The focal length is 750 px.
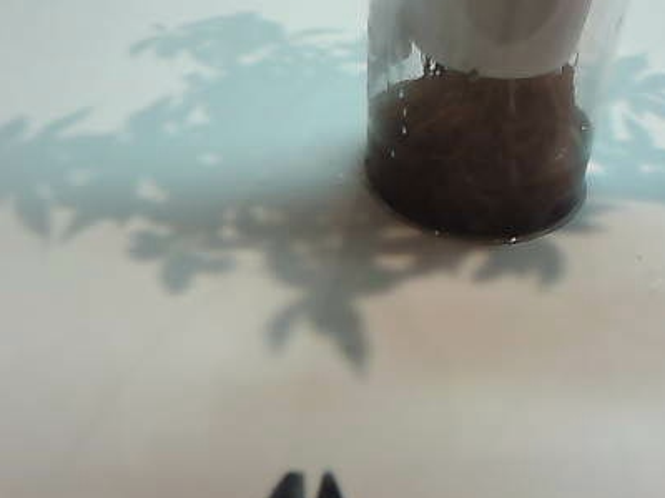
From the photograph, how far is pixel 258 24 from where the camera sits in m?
0.466

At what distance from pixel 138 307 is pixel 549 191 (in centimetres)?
16.9

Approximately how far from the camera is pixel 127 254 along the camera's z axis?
0.310m

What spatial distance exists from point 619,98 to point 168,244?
0.250 meters

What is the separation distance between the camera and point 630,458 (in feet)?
0.774

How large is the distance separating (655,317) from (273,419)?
146mm

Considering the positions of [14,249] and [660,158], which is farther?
[660,158]

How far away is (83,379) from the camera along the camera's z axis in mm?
264

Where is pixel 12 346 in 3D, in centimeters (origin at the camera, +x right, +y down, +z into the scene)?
(-11.1, 3.4, 27.6)

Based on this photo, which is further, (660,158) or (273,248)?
(660,158)

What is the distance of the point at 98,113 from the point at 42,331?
0.147m

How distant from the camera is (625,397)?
0.253m

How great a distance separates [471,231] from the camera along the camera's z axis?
0.310 m

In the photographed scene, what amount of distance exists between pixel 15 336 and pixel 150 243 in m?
0.061

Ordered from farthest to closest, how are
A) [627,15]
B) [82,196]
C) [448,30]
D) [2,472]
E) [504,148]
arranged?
1. [627,15]
2. [82,196]
3. [504,148]
4. [448,30]
5. [2,472]

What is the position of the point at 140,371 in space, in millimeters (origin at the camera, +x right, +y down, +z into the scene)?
(-65, 41, 266)

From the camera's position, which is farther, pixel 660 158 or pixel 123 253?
pixel 660 158

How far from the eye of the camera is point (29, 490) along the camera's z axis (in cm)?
23.5

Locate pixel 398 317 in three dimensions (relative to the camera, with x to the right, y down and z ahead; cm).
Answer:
(2.4, 2.6, 28.1)

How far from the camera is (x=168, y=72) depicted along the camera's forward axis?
16.54 inches

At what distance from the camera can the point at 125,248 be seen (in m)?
0.312

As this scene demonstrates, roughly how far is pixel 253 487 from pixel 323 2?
34.7 centimetres

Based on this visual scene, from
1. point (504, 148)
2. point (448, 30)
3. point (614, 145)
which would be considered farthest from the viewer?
point (614, 145)
